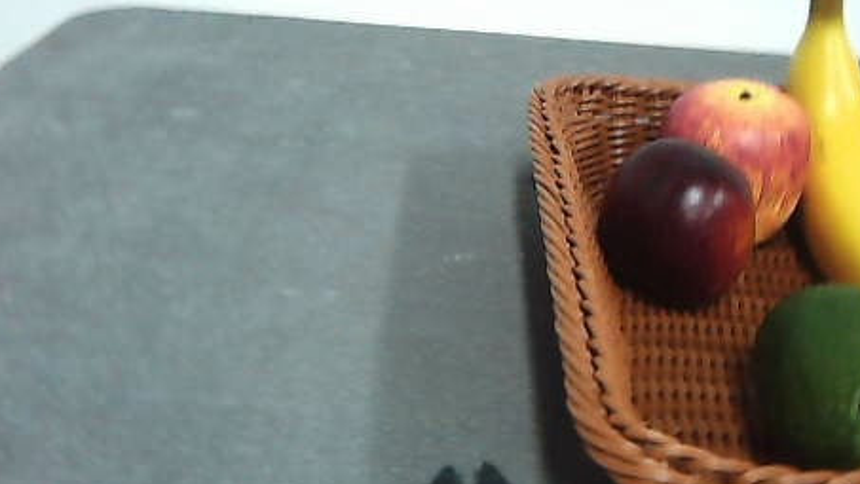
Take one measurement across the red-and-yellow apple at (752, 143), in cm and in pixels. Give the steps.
Actual span ~ 6.7 cm
Opposite edges: (704, 83), (798, 199)
Apparent span = sqrt((798 - 704)**2 + (199 - 83)**2) = 149 px
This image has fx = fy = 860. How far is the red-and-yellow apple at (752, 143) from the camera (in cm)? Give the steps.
Distance from the camera = focal length * actual span / apparent span = 860 * 6.7 / 149 = 38.7 cm
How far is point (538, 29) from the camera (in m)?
0.694
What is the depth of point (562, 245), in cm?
29.4
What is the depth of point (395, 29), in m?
0.687
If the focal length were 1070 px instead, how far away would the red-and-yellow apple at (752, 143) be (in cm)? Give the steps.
Distance from the camera = focal length * actual span / apparent span = 1070 * 6.7 / 149 = 48.1 cm
